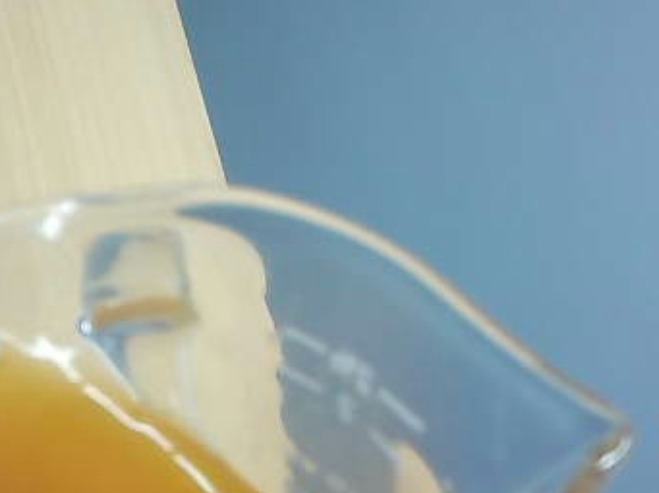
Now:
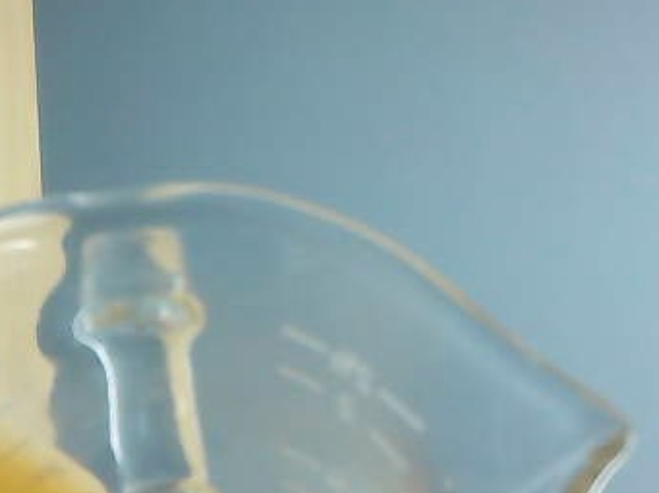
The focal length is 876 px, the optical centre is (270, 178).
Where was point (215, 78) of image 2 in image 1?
[368, 11]
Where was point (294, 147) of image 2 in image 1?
[465, 60]
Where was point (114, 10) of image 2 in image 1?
out of view
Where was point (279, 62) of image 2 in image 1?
out of view
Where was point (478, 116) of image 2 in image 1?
out of view
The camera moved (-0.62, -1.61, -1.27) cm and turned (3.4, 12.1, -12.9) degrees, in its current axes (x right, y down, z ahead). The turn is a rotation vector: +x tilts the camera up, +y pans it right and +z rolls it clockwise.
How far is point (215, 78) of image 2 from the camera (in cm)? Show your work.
Match in image 1: (368, 11)
Lens distortion: small
With the camera's turn undone = (368, 11) rotated by (-3.4, -12.1, 12.9) degrees = (212, 70)
Parallax in y = 70 - 78 = -8 px, too small to triangulate
Estimated depth ≈ 179.4 cm
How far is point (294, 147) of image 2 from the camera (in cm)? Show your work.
Match in image 1: (465, 60)
Lens distortion: small
With the camera's turn undone = (465, 60) rotated by (-3.4, -12.1, 12.9) degrees = (293, 139)
Parallax in y = 139 - 147 = -8 px, too small to triangulate
Estimated depth ≈ 167.4 cm
